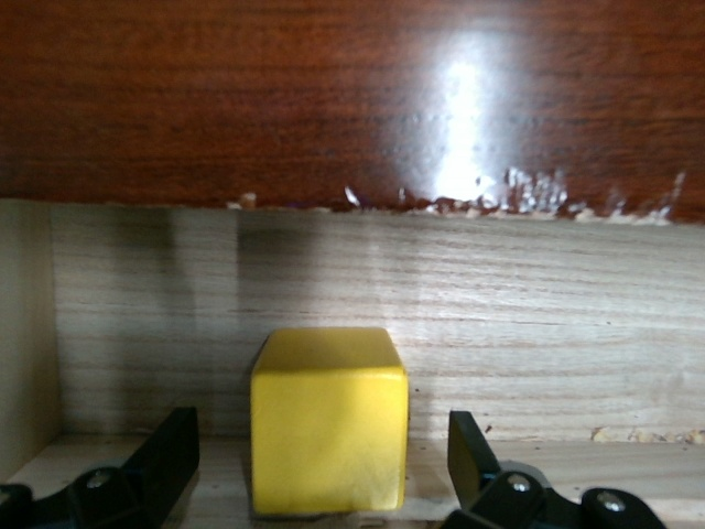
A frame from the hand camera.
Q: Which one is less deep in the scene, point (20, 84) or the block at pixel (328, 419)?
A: Point (20, 84).
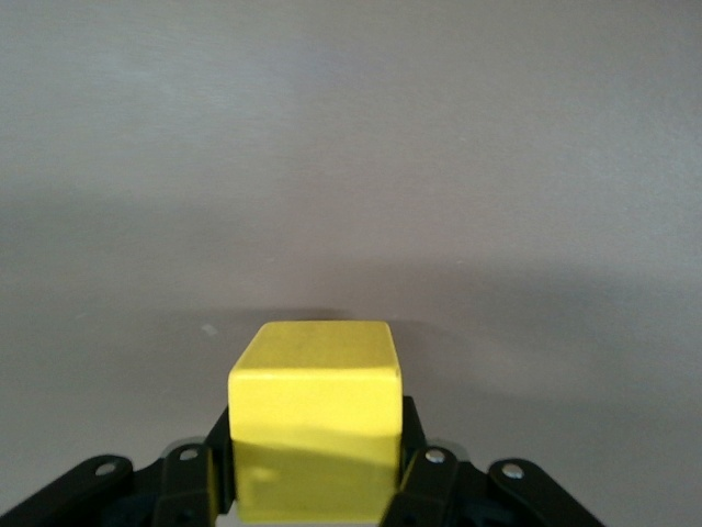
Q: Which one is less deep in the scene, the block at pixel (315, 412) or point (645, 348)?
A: The block at pixel (315, 412).
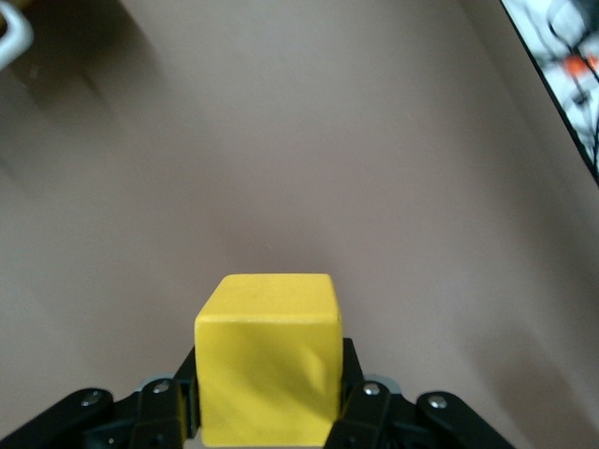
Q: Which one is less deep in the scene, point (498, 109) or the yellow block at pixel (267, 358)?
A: The yellow block at pixel (267, 358).
